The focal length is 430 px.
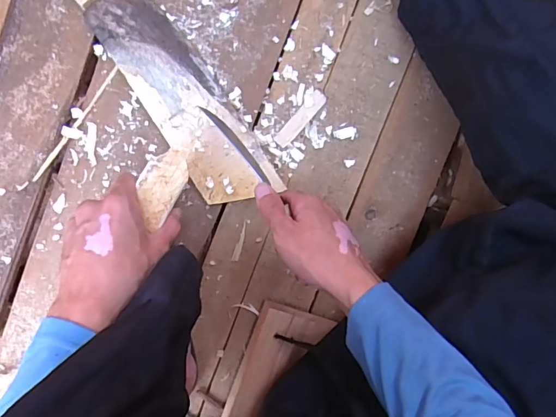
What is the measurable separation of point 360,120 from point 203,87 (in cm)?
19.4

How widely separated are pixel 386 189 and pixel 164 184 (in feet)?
0.930

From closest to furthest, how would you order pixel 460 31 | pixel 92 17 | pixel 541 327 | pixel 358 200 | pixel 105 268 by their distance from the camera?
pixel 541 327 < pixel 105 268 < pixel 460 31 < pixel 92 17 < pixel 358 200

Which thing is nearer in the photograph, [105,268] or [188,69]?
[105,268]

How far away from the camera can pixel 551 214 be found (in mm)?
323

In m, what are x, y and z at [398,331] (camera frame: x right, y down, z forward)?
(0.093, 0.095, 0.328)

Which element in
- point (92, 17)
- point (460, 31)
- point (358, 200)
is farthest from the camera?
point (358, 200)

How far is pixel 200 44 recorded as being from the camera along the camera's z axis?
0.492 m

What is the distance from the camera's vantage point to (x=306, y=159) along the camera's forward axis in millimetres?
525

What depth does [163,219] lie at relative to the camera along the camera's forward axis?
40.8 centimetres

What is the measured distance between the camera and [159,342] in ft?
0.922

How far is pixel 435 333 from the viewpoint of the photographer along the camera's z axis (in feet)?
1.130

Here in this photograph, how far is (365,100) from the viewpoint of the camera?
0.525m

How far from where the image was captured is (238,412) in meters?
0.497

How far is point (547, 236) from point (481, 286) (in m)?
0.067

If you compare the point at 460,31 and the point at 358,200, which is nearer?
the point at 460,31

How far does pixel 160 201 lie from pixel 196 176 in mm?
92

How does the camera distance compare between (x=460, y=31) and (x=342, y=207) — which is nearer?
(x=460, y=31)

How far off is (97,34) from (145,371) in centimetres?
37.3

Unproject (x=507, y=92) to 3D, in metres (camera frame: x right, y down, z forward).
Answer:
(0.192, -0.097, 0.356)

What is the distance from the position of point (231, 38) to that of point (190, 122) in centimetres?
11.1

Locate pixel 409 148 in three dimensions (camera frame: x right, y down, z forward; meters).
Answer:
(0.168, -0.076, 0.542)

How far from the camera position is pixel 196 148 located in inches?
19.15
